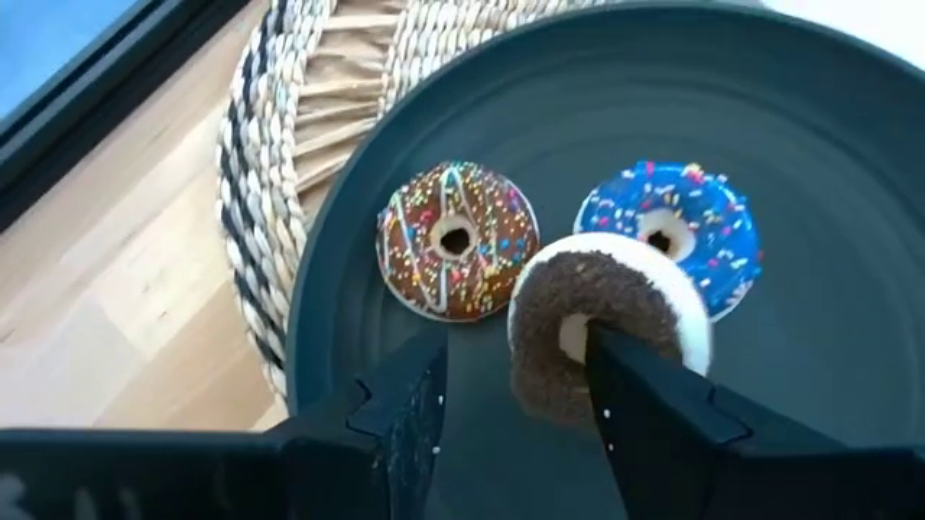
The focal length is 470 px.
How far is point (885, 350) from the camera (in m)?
0.127
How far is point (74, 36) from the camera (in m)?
0.198
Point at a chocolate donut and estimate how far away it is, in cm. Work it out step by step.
Location: (457, 239)
Opposite edges: (413, 309), (493, 171)
Span in the image = sqrt((493 - 413)**2 + (309 - 171)**2) = 160 px
True span ~ 4.6 cm
Distance from the camera = focal length * true span / span in the image = 470 * 4.6 / 160 = 13.5 cm
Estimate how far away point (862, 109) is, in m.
0.134
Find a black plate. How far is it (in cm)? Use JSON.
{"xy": [737, 88], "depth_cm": 14.7}
